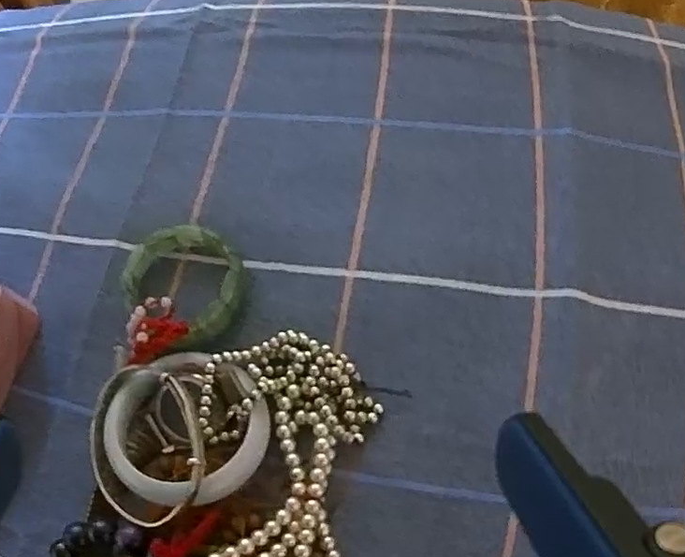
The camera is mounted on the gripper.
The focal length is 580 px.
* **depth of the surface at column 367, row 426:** 0.247 m.
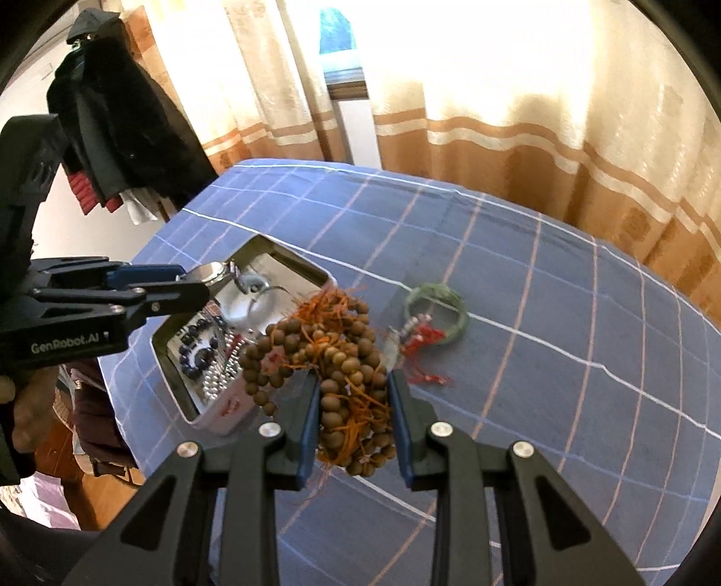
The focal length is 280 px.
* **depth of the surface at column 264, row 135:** 0.907 m.
